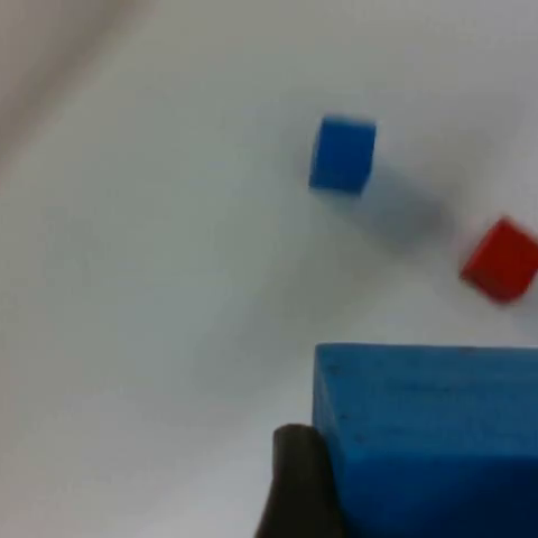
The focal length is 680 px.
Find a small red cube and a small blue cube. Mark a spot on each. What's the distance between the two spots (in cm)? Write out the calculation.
Small red cube: at (507, 258), depth ~ 34.9 cm
Small blue cube: at (343, 156), depth ~ 36.1 cm
Difference across the image ~ 9.7 cm
Depth difference = 36.1 - 34.9 = 1.2 cm
Total distance = sqrt(difference across the image**2 + depth difference**2) = sqrt(9.7**2 + 1.2**2) = 9.8 cm
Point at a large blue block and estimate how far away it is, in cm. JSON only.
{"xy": [445, 437], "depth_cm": 9.6}
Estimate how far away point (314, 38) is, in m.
0.403
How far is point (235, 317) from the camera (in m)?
0.374
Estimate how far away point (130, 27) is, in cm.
40.9
